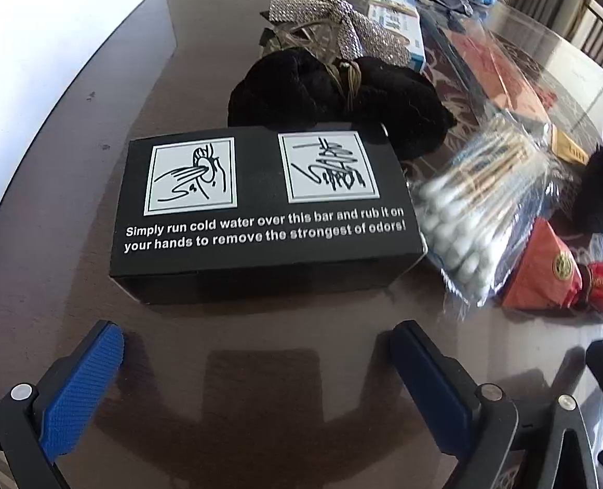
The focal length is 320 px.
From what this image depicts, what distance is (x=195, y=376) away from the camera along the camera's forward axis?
0.103 metres

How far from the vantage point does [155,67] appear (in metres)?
0.168

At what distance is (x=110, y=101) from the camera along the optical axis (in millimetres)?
153

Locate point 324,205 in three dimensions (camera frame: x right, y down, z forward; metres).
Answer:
(0.007, -0.012, 0.097)

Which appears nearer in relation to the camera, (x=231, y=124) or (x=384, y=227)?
(x=384, y=227)

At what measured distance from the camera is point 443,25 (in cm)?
21.5

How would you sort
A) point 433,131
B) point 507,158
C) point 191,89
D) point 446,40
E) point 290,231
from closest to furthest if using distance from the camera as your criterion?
point 290,231 → point 433,131 → point 507,158 → point 191,89 → point 446,40

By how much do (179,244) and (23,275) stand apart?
95 mm

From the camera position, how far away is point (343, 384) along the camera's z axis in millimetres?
107

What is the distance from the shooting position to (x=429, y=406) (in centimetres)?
7.9

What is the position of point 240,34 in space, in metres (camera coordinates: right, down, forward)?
(-0.039, -0.150, 0.189)

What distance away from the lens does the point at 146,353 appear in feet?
0.339

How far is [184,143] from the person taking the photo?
103mm

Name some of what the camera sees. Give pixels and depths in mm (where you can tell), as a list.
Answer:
- sparkly bow [315, 8]: 138 mm
- black box [265, 210]: 94 mm
- black fluffy hair tie [335, 101]

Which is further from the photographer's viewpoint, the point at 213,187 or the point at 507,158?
the point at 507,158

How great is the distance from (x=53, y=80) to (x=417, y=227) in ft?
0.735

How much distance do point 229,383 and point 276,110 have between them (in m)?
0.100

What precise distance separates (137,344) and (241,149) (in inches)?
3.19
